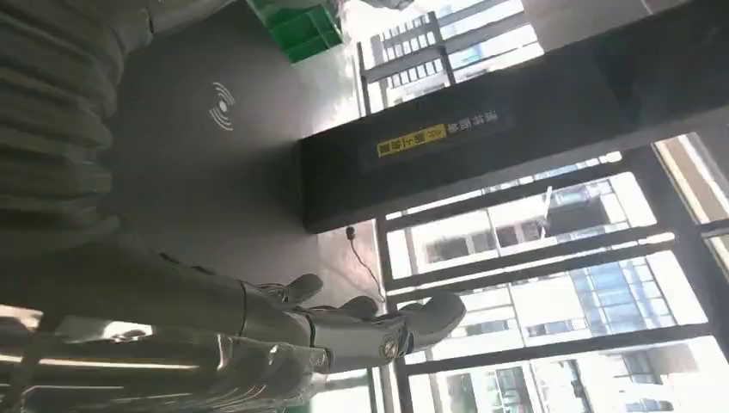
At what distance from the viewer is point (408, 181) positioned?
1.346 feet
